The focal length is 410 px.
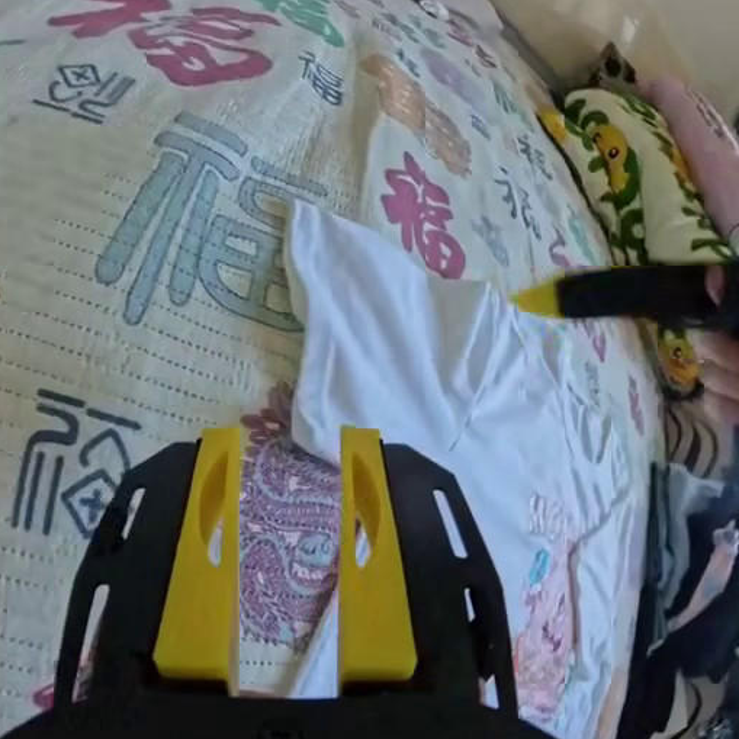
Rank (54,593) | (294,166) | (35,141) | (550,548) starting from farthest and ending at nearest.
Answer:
(550,548)
(294,166)
(35,141)
(54,593)

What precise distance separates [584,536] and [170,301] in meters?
0.596

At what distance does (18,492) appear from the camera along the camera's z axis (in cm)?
14.5

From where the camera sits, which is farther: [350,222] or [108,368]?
[350,222]

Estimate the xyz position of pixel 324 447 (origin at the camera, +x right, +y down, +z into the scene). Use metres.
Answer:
(-0.030, 0.053, 0.275)

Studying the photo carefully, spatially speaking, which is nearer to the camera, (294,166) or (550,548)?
(294,166)

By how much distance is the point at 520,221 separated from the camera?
25.06 inches

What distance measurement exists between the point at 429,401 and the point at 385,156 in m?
0.271

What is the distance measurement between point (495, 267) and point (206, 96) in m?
0.391

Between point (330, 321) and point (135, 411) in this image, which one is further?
point (330, 321)

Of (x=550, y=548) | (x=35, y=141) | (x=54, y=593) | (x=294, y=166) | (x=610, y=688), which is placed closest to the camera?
(x=54, y=593)

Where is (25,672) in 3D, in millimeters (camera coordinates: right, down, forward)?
(-168, 151, 116)

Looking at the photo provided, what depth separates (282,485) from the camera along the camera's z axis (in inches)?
9.76

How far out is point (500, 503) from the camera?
1.308 feet

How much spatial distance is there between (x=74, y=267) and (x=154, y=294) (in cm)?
5.2

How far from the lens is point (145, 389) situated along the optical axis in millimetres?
207

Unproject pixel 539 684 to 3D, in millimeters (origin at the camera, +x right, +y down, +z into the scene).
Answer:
(229, 369, 387)

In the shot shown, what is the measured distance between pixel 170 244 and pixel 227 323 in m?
0.066

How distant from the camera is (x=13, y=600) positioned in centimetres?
12.6

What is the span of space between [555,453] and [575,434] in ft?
0.279

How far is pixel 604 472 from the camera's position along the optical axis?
624mm

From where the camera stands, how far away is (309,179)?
1.138 feet

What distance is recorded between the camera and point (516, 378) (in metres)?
0.477
